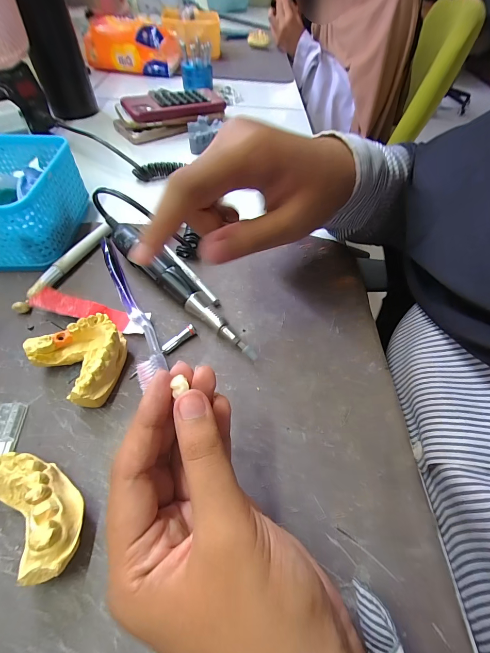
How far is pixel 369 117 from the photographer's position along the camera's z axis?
2.473ft

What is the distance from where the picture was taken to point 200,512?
103mm

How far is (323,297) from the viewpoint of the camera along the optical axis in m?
0.268

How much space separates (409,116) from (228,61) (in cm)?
46.5

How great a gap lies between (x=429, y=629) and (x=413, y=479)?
0.219 feet

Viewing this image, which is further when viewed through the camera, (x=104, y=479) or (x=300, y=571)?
(x=104, y=479)

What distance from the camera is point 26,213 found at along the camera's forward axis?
0.747ft

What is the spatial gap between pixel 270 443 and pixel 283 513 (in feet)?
0.129

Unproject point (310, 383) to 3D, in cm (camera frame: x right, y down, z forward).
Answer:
(4.9, 4.3, 21.6)

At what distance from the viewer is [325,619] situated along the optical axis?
10.0 centimetres

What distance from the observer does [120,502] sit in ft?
0.361

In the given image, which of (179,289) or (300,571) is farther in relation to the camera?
(179,289)

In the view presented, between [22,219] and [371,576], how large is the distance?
0.332 meters

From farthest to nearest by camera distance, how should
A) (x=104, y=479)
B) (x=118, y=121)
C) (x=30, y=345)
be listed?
(x=118, y=121), (x=30, y=345), (x=104, y=479)

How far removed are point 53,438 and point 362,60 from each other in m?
1.005

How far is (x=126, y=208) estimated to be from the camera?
15.04 inches

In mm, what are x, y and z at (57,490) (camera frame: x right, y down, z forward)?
(-98, 87, 151)

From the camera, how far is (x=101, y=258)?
277 mm

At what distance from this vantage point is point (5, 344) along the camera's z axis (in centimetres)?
21.9

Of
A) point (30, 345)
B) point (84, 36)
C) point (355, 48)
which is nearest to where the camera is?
point (30, 345)

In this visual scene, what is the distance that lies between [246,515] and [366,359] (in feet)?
0.538

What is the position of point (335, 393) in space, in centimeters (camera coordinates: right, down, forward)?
(6.6, 4.9, 21.1)

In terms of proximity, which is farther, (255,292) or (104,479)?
(255,292)
